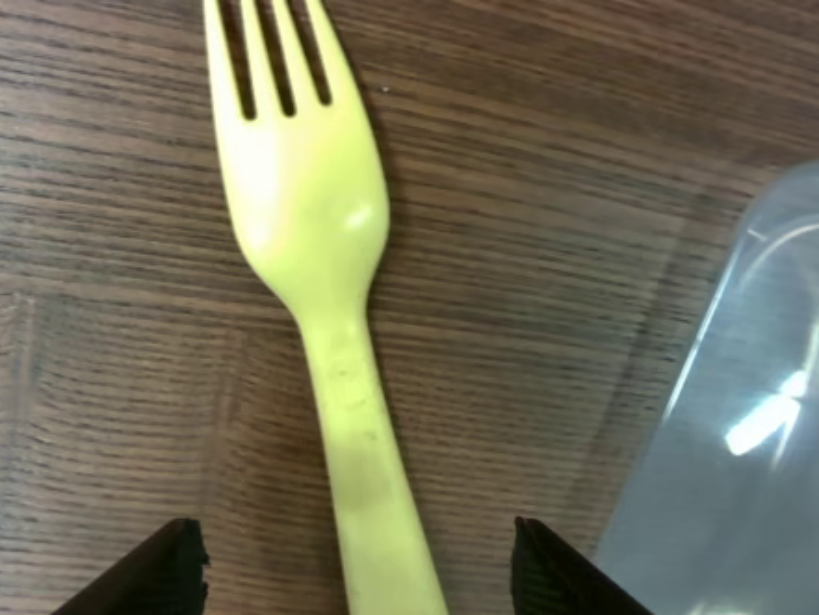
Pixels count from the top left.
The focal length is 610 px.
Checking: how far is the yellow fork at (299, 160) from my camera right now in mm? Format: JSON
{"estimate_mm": 103}
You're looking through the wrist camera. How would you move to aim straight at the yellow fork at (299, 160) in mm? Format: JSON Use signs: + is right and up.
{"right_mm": -10, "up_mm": 54}
